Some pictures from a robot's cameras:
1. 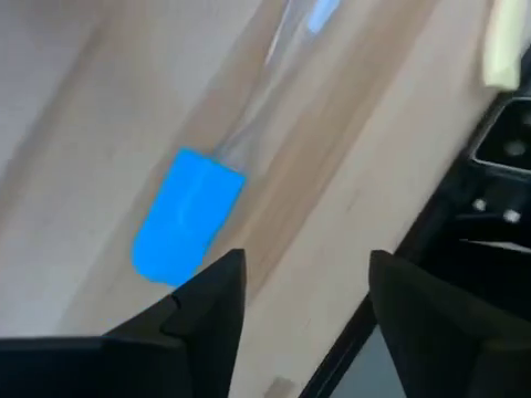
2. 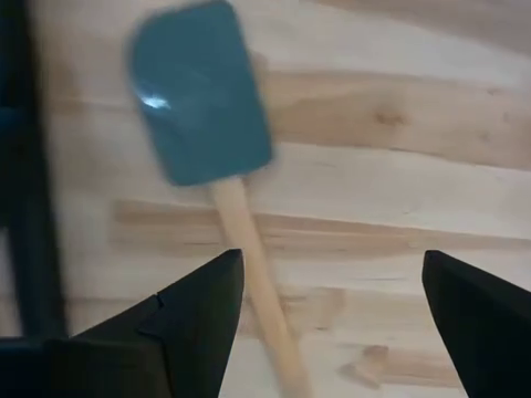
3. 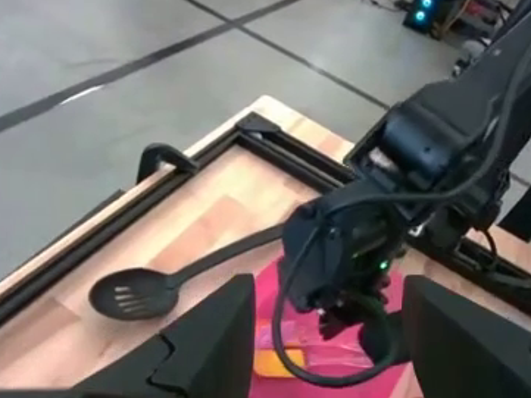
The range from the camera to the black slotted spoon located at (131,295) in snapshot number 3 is 0.522 m.
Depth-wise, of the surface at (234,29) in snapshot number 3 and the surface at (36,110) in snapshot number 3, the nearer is the surface at (36,110) in snapshot number 3.
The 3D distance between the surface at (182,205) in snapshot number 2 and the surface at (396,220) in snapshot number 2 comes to 0.131 m.
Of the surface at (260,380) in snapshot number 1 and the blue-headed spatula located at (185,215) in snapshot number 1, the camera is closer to the blue-headed spatula located at (185,215) in snapshot number 1.
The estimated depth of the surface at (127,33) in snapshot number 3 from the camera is 2.692 m.
